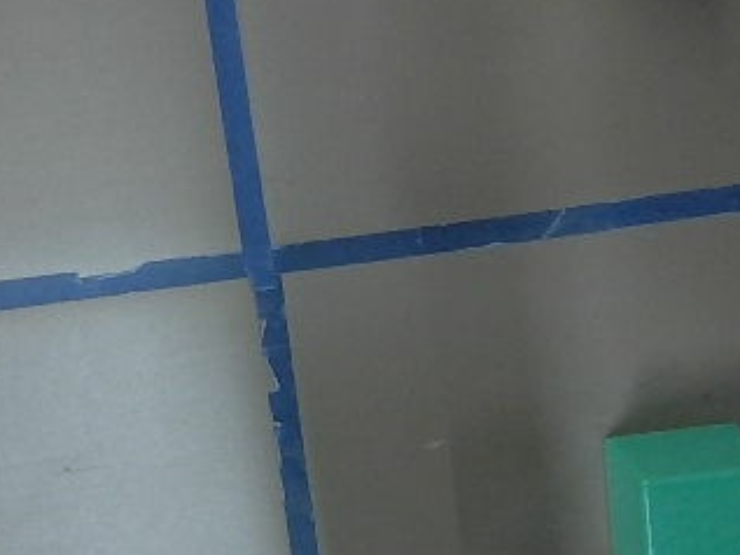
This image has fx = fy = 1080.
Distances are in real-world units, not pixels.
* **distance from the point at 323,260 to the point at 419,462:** 82 mm
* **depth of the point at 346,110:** 373 mm
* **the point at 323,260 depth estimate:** 380 mm
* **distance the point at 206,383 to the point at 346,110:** 109 mm
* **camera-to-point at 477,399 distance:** 391 mm
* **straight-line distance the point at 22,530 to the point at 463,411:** 165 mm
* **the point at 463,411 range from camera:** 391 mm
